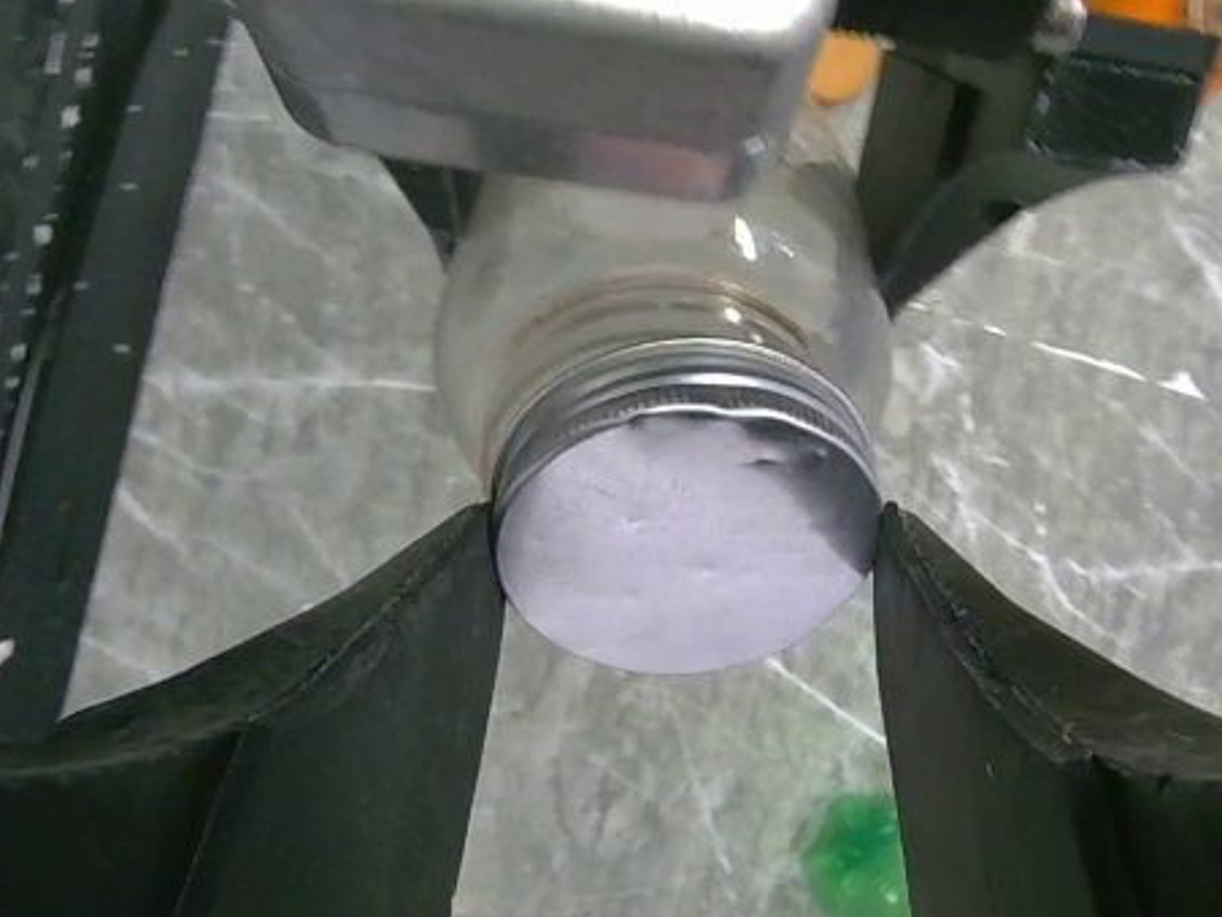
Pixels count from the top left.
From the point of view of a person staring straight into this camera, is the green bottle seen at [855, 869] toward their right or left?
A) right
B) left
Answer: B) left
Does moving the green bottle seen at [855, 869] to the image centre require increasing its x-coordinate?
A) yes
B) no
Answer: B) no
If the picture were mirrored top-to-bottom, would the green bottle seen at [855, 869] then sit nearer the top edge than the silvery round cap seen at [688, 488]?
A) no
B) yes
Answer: B) yes
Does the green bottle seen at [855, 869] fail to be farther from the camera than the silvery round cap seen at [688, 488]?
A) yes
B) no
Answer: B) no
